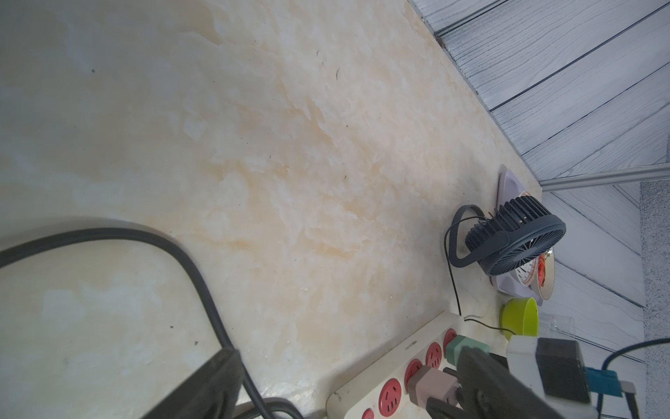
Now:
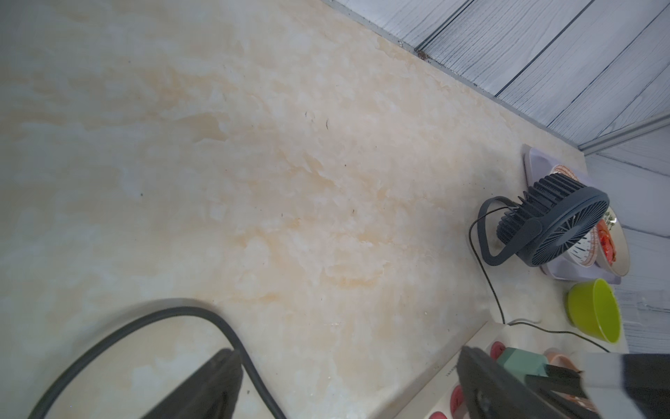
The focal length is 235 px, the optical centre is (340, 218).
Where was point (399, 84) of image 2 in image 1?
[414, 62]
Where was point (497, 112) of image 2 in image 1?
[489, 126]
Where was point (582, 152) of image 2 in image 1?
[541, 187]
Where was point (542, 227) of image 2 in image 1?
[510, 240]
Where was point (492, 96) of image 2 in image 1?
[488, 110]
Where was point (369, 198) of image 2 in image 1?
[363, 169]
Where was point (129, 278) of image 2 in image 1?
[57, 174]
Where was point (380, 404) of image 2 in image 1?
[332, 376]
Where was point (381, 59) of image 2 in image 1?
[404, 29]
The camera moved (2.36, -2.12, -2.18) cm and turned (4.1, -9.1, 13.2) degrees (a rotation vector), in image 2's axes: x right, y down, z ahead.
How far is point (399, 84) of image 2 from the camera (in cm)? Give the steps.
Match in image 1: (414, 62)
Lens distortion: small, but non-square pixels can throw off triangulation
Depth by eye: about 37.3 cm
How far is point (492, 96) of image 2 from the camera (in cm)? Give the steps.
Match in image 1: (488, 110)
Lens distortion: small, but non-square pixels can throw off triangulation
Depth by eye: about 50.8 cm
